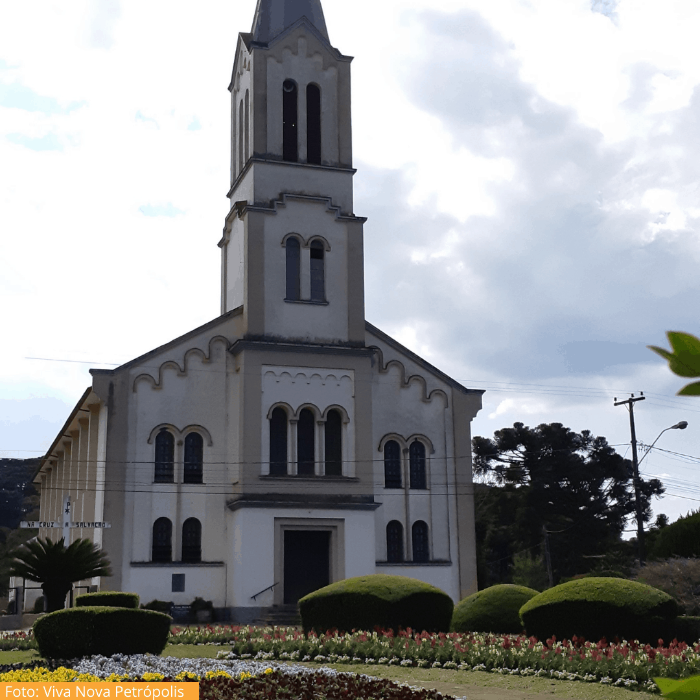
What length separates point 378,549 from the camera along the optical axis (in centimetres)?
3422

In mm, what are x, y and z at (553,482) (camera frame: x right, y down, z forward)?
(12500, 8128, 56656)

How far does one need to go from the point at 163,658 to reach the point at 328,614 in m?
6.23

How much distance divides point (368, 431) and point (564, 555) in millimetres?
26467

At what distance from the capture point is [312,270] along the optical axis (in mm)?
35938

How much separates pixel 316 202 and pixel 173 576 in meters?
15.1

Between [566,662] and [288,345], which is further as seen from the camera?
[288,345]

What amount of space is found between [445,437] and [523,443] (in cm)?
2242

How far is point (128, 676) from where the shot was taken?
13.0 m

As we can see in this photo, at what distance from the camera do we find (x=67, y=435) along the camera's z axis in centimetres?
4119

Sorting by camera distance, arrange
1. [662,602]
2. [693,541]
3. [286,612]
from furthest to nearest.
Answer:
[286,612], [662,602], [693,541]

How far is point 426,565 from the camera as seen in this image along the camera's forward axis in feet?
113

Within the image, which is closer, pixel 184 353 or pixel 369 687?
pixel 369 687

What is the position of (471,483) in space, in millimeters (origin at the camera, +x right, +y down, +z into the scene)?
(4727, 5181, 35938)

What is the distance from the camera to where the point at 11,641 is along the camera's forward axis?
70.7ft

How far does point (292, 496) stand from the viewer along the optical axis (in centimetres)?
3253

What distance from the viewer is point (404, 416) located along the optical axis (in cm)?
3600

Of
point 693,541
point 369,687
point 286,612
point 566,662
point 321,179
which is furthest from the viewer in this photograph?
point 321,179

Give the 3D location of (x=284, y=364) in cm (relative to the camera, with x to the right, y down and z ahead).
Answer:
(-241, 53, 3388)

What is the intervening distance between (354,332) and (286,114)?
9.61 meters

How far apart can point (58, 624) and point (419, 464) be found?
20.9m

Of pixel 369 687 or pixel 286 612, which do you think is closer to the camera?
pixel 369 687

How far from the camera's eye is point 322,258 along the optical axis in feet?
119
